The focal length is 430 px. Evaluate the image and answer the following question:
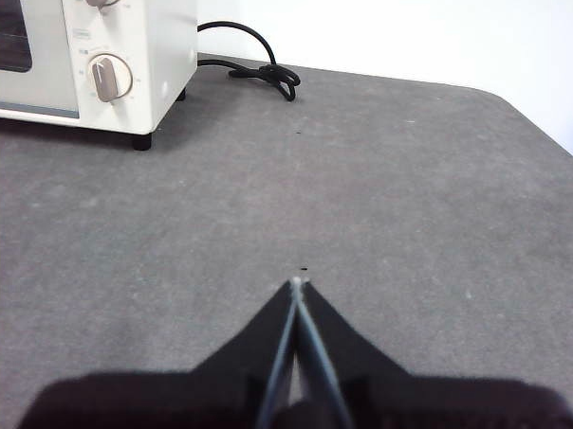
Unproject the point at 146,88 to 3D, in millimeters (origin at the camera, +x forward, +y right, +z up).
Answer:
(374, -121, 109)

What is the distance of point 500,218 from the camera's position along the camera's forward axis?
0.408 meters

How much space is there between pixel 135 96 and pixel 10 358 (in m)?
0.231

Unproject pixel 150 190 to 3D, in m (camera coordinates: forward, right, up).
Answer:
(0.372, -0.117, 0.020)

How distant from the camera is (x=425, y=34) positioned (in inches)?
28.51

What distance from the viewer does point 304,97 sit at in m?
0.622

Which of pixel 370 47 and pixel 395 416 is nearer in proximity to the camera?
pixel 395 416

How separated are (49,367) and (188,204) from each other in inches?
6.56

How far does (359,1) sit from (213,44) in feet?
0.829

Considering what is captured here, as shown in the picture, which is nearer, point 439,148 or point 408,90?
point 439,148

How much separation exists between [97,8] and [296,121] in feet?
0.875

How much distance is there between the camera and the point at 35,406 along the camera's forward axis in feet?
0.178

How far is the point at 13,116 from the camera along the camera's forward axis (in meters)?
0.387

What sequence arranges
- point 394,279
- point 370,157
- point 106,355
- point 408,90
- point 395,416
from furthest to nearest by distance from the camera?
point 408,90 → point 370,157 → point 394,279 → point 106,355 → point 395,416

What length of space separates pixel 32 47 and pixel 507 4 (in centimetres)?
69.4

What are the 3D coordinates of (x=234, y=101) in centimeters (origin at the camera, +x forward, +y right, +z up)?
(57.0, -6.9, 15.1)

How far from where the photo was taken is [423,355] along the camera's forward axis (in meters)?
0.265

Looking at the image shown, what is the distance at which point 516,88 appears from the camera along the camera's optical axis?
77.4 cm

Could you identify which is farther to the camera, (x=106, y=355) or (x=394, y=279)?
(x=394, y=279)

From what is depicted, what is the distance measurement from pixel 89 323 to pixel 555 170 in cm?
52.8

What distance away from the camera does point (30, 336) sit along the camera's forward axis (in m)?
0.242

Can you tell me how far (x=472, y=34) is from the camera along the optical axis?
28.39 inches

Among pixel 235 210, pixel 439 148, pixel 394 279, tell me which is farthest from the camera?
pixel 439 148
